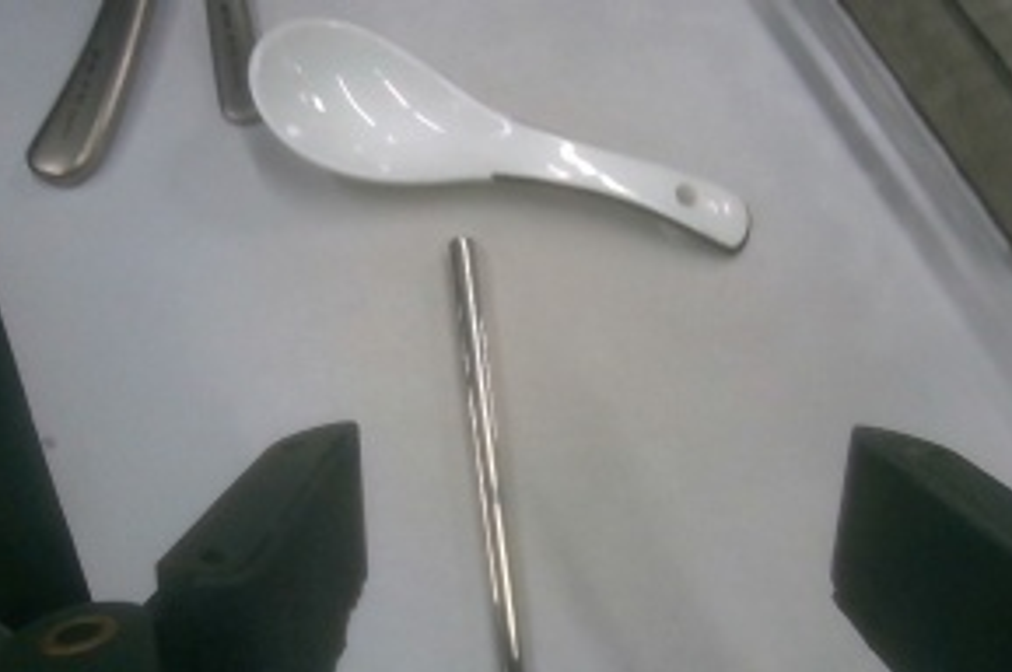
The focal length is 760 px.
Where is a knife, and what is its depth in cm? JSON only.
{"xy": [75, 131], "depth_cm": 20.6}
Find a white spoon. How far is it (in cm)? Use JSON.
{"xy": [369, 113], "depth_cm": 20.3}
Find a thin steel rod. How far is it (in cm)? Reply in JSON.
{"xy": [463, 250], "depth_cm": 20.1}
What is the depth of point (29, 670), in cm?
6.0
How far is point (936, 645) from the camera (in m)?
0.081
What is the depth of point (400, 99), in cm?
20.6
